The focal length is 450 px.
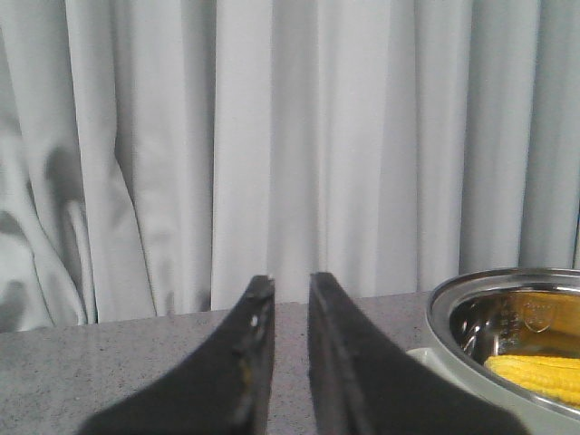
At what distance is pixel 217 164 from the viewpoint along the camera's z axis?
25.27 inches

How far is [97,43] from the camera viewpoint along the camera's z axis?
22.67 inches

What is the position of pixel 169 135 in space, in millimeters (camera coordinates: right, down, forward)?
(-169, -89, 626)

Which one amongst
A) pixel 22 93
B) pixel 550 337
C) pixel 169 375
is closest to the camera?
pixel 169 375

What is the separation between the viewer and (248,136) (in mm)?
629

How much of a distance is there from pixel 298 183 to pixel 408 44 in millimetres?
253

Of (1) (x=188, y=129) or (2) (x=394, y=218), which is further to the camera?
(2) (x=394, y=218)

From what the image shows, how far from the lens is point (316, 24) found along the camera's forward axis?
25.40 inches

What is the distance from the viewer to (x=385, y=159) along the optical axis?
0.666 m

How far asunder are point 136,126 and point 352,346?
610mm

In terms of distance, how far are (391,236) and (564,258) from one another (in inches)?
13.76

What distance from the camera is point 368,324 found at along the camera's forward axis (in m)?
0.086

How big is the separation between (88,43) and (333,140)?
35.4 cm

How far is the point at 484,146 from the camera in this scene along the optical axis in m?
0.748

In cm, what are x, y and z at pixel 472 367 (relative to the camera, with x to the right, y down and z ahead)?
(10.6, 9.8, 26.2)

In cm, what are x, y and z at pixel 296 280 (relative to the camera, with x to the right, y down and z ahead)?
(1.0, 12.6, 69.4)

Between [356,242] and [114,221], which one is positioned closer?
[114,221]

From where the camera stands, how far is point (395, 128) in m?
0.662

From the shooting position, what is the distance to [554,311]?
41.0 cm

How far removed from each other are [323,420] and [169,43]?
1.951 feet

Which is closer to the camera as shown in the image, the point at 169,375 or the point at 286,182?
the point at 169,375

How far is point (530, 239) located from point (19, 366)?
2.647ft

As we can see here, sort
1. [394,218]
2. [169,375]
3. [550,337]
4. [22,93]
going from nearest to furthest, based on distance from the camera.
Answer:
[169,375], [550,337], [22,93], [394,218]
